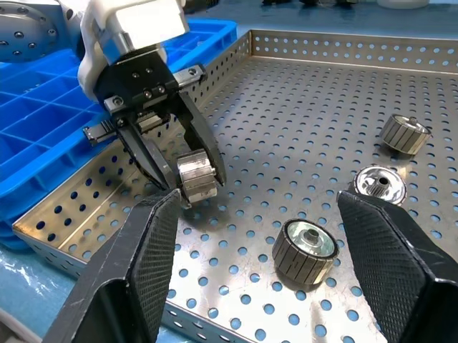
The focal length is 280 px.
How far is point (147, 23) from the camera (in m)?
0.146
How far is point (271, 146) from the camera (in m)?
0.270
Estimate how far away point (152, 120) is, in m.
0.234
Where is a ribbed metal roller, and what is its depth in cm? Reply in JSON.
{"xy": [305, 250], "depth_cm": 15.9}
